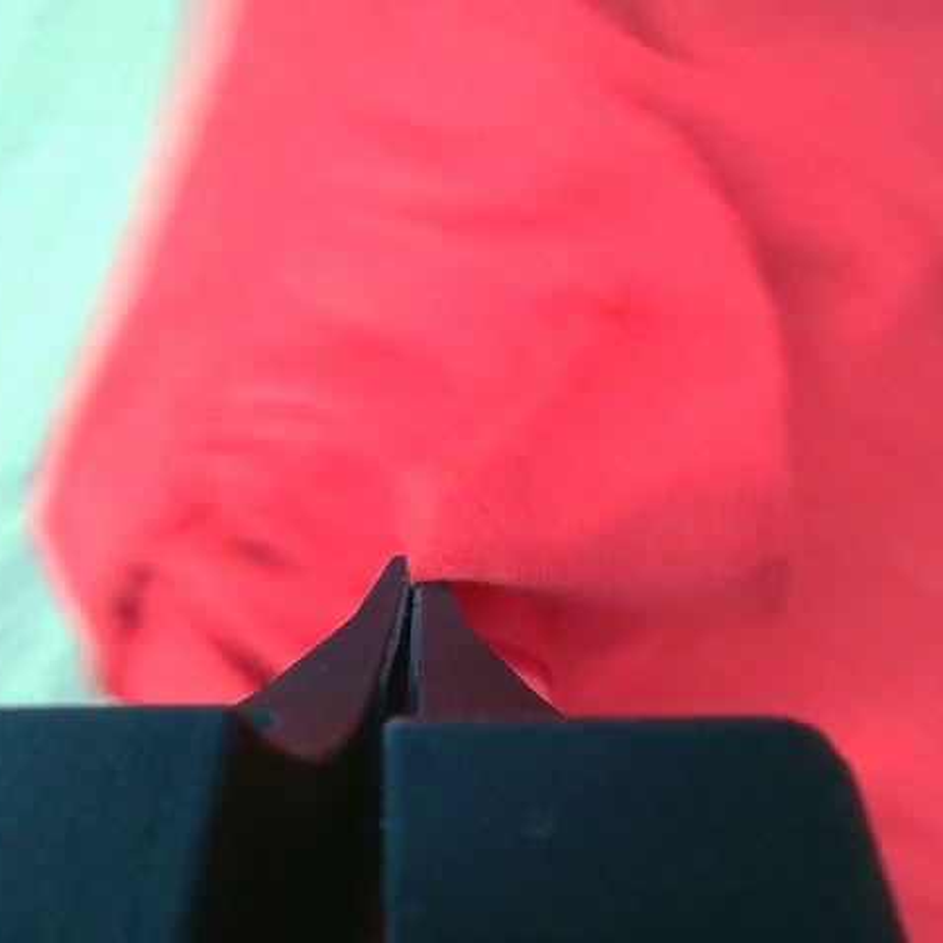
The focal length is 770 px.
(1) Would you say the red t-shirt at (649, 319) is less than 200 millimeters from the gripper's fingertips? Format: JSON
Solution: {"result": true}
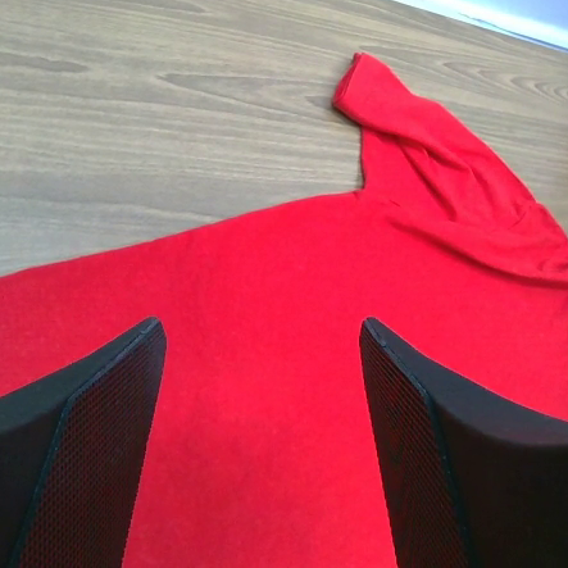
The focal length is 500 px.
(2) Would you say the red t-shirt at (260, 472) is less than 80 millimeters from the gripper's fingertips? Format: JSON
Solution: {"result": false}
